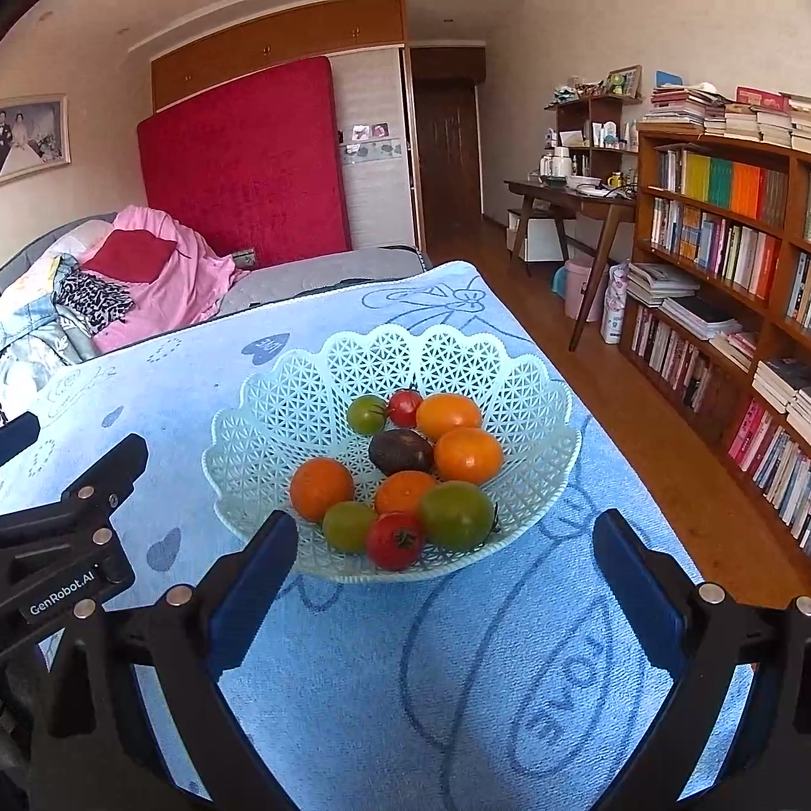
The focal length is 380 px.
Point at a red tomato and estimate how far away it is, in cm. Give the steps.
Position in the image: (395, 539)
Opposite edges: (368, 532), (421, 550)
Size in pixels = sqrt((421 - 368)^2 + (550 - 532)^2) = 56 px
Actual size ≈ 2.4 cm
Depth = focal length * actual size / size in pixels = 380 * 2.4 / 56 = 16.3 cm
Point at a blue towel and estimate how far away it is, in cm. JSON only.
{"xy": [500, 685], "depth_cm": 13.6}
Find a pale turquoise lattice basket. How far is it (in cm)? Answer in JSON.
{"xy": [288, 418], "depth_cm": 25.9}
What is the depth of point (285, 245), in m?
2.665
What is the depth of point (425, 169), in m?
4.478
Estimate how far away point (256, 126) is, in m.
2.099
